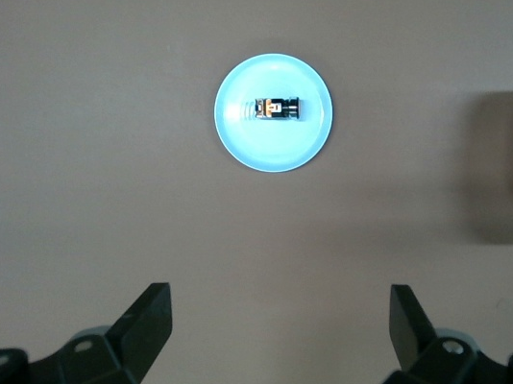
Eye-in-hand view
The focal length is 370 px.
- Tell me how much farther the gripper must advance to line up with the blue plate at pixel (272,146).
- 0.444m
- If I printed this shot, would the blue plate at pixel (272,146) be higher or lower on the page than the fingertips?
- higher
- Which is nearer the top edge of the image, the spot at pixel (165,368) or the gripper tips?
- the gripper tips
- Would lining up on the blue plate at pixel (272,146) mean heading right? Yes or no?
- no
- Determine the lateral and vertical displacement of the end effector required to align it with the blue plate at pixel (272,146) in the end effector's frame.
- left 0.041m, up 0.053m
